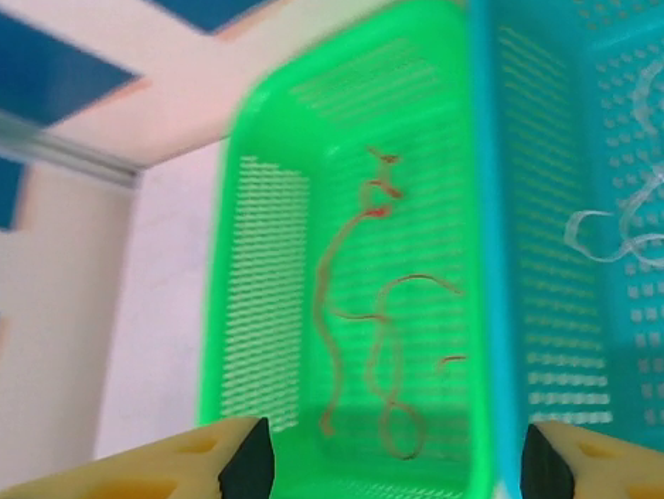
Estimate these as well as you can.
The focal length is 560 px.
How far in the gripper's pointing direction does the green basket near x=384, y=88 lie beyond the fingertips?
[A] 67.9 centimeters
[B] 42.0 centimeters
B
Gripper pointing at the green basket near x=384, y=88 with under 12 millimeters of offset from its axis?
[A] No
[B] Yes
A
